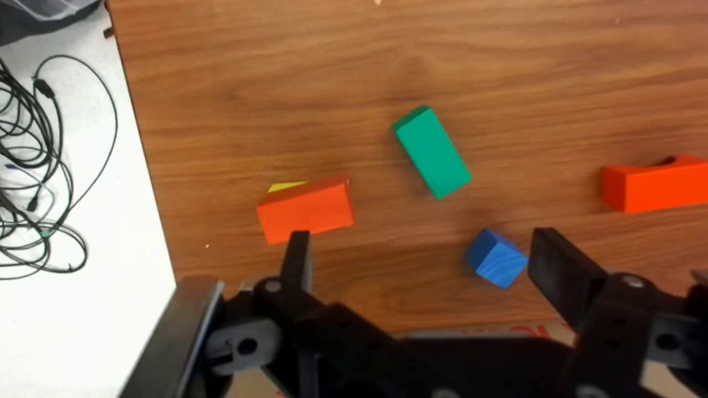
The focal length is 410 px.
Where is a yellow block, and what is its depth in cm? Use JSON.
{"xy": [281, 186], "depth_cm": 31.3}
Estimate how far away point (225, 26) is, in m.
0.286
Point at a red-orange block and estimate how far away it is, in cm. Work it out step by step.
Location: (667, 186)
Endpoints: (653, 166), (659, 209)
Span in pixels = sqrt((659 - 653)^2 + (209 - 166)^2) = 43 px
Real span: about 3.2 cm
Distance = focal length * real span / span in pixels = 410 * 3.2 / 43 = 30.5 cm
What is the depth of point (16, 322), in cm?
123.6
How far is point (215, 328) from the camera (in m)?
0.103
